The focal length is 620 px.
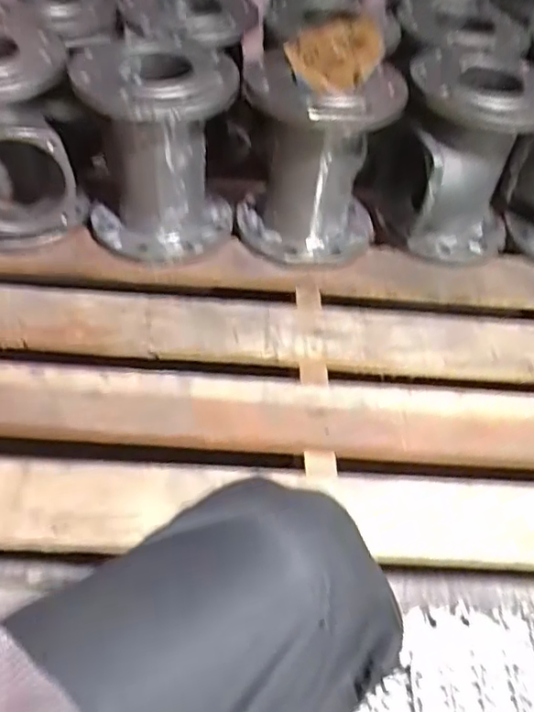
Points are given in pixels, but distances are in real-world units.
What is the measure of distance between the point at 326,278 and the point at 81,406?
1.305 feet

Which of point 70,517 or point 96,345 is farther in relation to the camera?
point 96,345

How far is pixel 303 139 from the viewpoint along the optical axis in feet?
2.691

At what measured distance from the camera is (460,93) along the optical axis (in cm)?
80.8

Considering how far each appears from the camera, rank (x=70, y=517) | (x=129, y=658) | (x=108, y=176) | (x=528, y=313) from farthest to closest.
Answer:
(x=108, y=176) → (x=528, y=313) → (x=70, y=517) → (x=129, y=658)

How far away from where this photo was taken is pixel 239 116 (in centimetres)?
124.5

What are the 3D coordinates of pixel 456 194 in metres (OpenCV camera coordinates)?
(0.278, -0.236, 0.916)

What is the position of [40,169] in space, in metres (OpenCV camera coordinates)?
(-0.317, -0.262, 0.871)

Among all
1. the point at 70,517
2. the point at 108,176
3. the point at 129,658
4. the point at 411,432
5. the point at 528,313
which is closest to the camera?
the point at 129,658

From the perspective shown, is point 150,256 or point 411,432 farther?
point 150,256

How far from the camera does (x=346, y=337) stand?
2.789ft

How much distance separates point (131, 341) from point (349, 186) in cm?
38.8

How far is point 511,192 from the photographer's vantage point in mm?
1018

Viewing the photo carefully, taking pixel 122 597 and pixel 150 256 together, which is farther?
pixel 150 256

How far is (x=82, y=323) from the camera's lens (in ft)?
2.789

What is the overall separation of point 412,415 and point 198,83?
487 millimetres

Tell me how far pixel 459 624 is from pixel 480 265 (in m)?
0.589

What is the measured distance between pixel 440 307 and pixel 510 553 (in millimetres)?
367

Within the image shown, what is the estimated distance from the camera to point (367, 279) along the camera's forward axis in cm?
91.7

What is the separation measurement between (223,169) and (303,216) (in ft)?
0.798

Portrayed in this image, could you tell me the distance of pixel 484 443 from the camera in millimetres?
732

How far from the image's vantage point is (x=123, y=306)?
86.7 centimetres

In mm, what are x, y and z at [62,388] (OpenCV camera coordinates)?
(-255, 40, 774)
